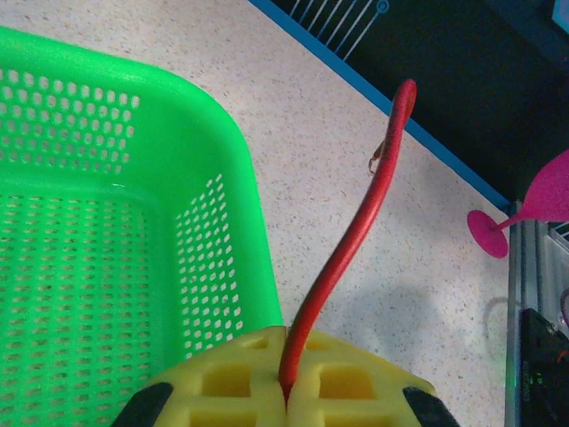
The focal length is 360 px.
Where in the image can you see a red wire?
[356, 224]

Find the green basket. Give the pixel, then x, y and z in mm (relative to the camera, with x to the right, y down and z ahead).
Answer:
(77, 224), at (-147, 8, 253)

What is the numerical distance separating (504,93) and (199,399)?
0.593m

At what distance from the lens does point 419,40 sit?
51.6 cm

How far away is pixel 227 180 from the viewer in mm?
224

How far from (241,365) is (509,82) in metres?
0.577

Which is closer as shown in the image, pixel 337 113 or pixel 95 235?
pixel 95 235

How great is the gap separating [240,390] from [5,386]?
0.642ft

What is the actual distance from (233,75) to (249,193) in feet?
0.842

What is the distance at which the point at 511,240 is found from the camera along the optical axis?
536 mm

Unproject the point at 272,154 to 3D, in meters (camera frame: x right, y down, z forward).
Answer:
(-0.012, -0.062, 0.384)

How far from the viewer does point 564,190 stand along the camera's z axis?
404mm

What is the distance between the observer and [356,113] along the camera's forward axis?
0.503m

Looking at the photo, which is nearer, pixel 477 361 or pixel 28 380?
pixel 28 380

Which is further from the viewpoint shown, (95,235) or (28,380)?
(95,235)

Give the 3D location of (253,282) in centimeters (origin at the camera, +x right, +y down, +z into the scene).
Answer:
(-1.6, 3.6, 18.9)

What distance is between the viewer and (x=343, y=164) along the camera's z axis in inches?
17.02

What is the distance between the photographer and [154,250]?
268 millimetres

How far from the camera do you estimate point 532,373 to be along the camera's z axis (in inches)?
15.14
